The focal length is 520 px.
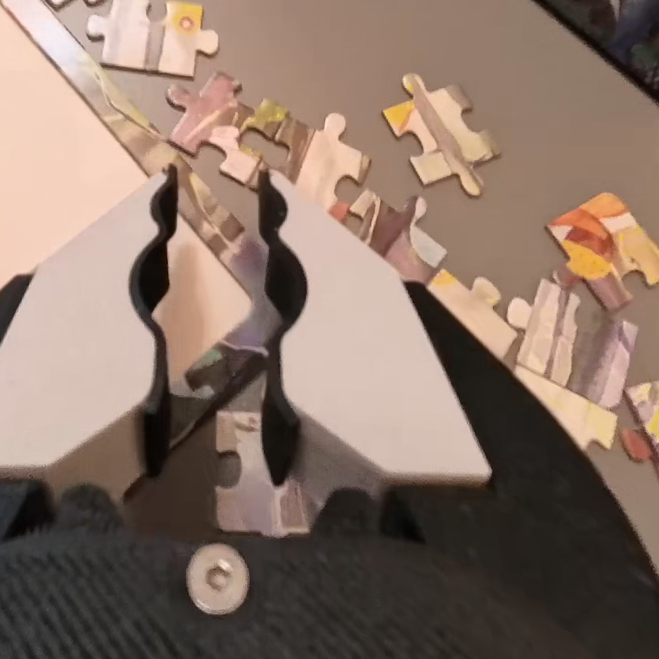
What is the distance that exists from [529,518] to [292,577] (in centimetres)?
2.9

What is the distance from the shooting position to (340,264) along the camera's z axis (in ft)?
0.325

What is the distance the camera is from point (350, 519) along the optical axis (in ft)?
0.214

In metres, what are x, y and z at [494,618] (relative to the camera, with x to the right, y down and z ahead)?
(0.014, 0.025, 0.058)

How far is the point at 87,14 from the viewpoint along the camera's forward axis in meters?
0.157

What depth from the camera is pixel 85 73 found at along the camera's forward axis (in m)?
0.155

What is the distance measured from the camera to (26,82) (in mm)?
148

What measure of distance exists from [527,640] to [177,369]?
0.118 m

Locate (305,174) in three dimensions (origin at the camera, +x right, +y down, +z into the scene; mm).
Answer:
(-9, -54, 174)

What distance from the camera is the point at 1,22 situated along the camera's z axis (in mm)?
147

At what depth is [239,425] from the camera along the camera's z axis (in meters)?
0.160

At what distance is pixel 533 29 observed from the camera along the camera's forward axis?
0.685ft

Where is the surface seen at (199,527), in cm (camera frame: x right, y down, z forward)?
(-3.8, 5.3, 15.4)

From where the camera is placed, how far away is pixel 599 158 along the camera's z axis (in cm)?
20.8
